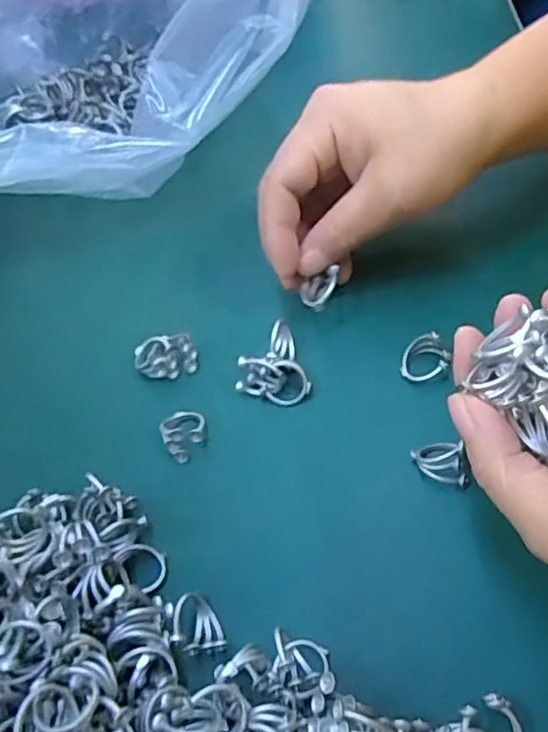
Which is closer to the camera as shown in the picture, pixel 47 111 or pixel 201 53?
pixel 201 53

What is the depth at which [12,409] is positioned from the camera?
333mm

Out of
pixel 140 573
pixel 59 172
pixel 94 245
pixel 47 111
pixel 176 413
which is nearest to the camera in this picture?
pixel 140 573

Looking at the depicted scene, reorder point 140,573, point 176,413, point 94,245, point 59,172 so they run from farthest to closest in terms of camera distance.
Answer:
point 94,245
point 59,172
point 176,413
point 140,573

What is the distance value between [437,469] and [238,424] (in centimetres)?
9.7

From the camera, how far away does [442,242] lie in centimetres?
33.9

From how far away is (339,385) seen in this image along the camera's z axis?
289 millimetres

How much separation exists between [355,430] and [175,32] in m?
0.224

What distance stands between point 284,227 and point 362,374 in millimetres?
77

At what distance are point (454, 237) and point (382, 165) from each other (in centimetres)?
8.7

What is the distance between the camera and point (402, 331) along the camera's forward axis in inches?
11.93

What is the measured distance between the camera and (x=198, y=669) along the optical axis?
22.6 centimetres

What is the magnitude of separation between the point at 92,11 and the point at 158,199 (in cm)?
15.6

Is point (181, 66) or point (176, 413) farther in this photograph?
point (181, 66)

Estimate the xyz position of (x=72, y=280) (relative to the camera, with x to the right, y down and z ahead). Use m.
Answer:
(-0.115, -0.048, 0.379)

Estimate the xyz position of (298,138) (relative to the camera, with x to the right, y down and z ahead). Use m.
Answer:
(0.013, -0.099, 0.282)

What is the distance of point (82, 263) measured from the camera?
38.4 centimetres

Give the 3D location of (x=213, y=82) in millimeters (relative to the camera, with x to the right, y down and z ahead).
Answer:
(-29, -146, 343)

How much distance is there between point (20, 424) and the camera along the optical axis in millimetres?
325

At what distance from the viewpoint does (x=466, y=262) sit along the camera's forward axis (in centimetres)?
32.7

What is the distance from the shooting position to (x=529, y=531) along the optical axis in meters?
0.179

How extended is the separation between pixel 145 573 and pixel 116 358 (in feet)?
0.406
